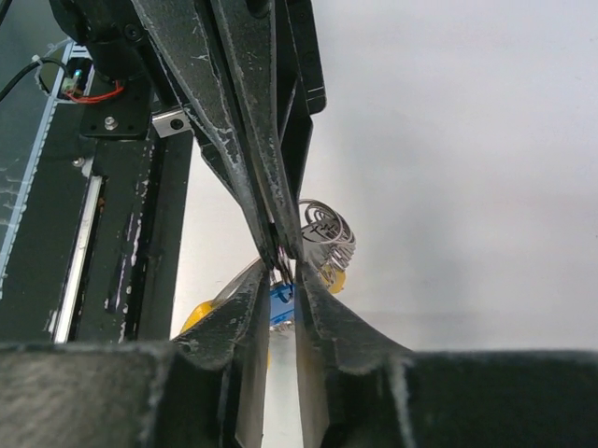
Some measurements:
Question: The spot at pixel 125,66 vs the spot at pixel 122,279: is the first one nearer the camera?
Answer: no

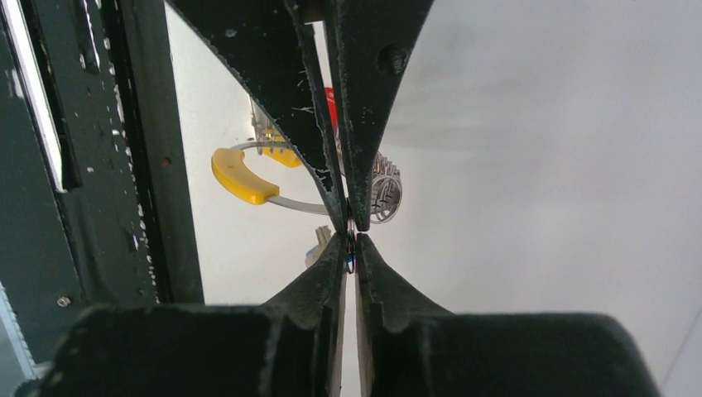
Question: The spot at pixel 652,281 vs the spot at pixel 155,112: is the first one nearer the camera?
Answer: no

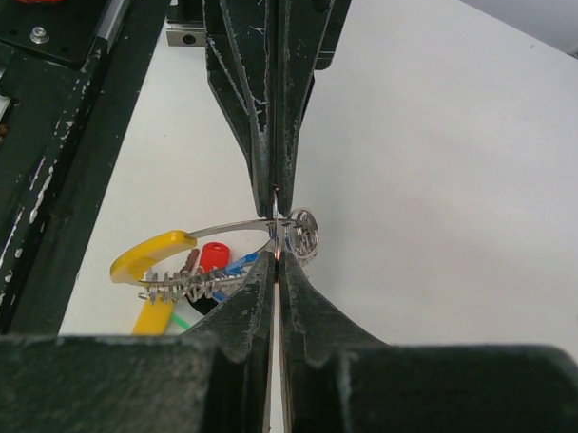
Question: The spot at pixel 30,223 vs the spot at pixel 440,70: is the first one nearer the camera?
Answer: yes

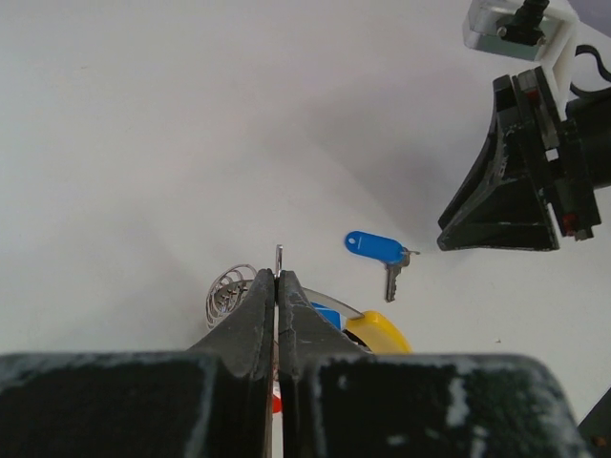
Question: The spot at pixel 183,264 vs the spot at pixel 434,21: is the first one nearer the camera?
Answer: yes

